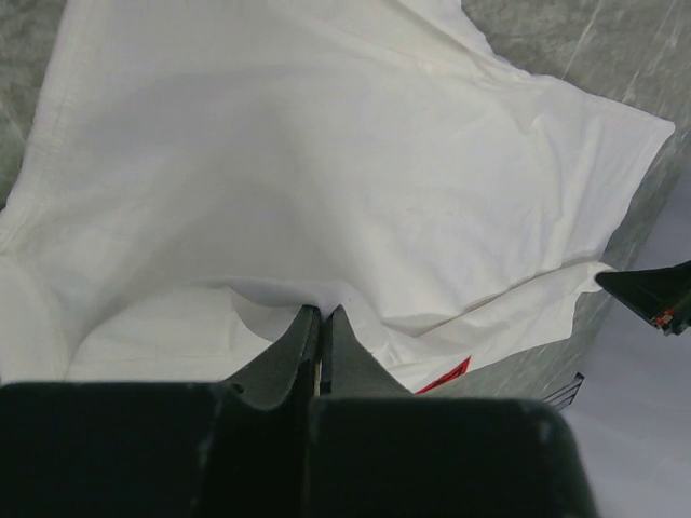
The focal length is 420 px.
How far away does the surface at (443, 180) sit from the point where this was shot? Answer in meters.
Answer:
It's about 0.335 m away.
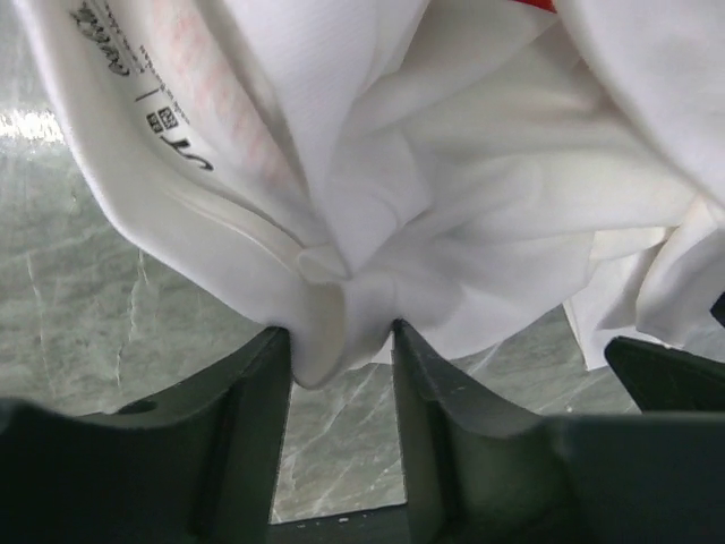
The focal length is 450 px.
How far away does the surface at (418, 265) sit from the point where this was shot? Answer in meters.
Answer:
It's about 0.161 m away.
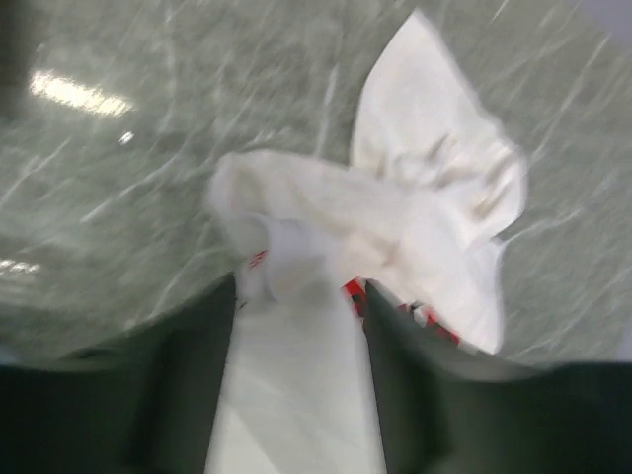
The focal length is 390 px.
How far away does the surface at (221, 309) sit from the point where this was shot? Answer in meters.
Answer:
It's about 0.129 m away.
